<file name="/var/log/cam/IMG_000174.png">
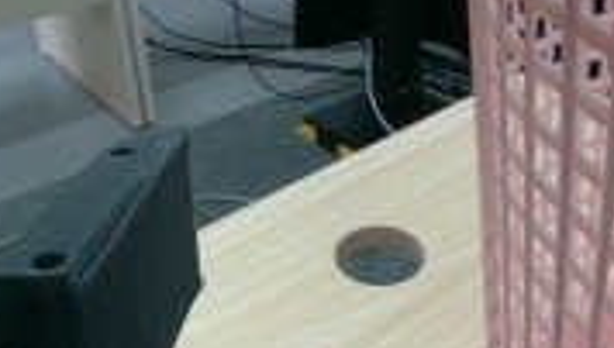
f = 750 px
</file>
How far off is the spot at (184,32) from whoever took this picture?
approx. 2.13 m

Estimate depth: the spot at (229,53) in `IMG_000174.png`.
approx. 2.06 m

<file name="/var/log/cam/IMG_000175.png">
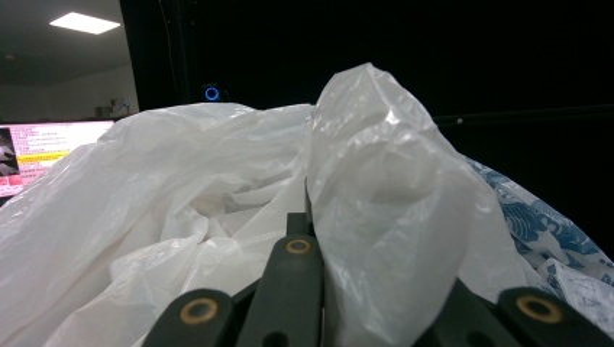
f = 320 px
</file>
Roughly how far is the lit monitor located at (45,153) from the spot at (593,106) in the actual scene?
approx. 2.22 m

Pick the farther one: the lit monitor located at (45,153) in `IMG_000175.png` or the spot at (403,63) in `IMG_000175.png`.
the lit monitor located at (45,153) in `IMG_000175.png`

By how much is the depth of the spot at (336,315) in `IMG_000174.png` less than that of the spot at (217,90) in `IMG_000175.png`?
0.96 m

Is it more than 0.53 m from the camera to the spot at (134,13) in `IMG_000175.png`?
yes

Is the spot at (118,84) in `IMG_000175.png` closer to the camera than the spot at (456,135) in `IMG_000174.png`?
no

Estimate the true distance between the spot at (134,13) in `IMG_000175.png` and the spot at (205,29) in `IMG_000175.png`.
approx. 0.30 m

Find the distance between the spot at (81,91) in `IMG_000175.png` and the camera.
approx. 5.06 m

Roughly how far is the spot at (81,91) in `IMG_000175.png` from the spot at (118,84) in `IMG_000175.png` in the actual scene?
approx. 0.69 m

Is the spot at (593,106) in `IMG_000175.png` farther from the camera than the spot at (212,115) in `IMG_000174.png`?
no

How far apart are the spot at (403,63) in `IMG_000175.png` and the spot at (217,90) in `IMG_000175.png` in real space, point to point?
approx. 0.77 m

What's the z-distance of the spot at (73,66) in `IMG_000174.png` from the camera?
approx. 1.98 m

